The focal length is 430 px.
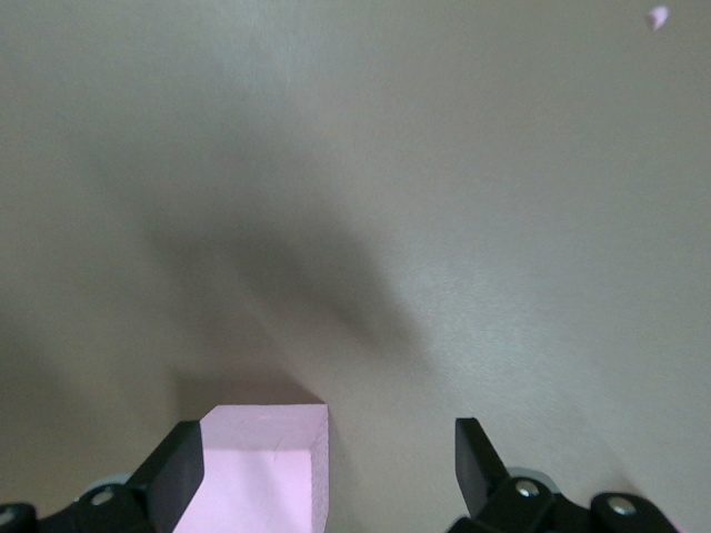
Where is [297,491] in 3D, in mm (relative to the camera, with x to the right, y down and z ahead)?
(-25, 91, 175)

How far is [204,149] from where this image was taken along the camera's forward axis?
0.234m

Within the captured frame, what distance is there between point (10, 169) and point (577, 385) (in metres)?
0.334

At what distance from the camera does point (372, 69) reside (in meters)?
0.231

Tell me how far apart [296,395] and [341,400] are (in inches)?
0.99

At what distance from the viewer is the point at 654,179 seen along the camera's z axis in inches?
8.97

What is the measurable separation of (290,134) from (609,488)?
0.847ft

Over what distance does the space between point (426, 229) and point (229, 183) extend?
4.31 inches

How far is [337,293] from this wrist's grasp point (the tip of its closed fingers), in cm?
8.3

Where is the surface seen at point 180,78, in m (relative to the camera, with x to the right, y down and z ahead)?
(-0.097, -0.104, 0.234)

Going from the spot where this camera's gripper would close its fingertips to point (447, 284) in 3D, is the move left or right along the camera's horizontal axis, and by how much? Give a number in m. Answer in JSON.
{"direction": "right", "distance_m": 0.059}

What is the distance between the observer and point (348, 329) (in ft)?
0.766

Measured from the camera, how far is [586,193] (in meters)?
0.229

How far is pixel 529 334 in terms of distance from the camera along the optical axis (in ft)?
0.758

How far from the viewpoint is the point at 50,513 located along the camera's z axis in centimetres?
24.0

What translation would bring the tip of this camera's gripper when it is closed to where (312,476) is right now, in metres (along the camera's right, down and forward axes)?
(-0.008, 0.028, 0.015)

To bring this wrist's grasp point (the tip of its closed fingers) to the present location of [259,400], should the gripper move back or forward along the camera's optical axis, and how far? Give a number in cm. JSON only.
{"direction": "forward", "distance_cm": 7.2}

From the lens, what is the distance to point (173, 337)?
236 millimetres

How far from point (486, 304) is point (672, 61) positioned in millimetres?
163

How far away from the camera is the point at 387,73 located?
231 millimetres

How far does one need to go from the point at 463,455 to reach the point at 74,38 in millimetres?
284

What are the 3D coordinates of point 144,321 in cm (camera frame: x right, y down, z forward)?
(-11.8, 2.9, 23.7)
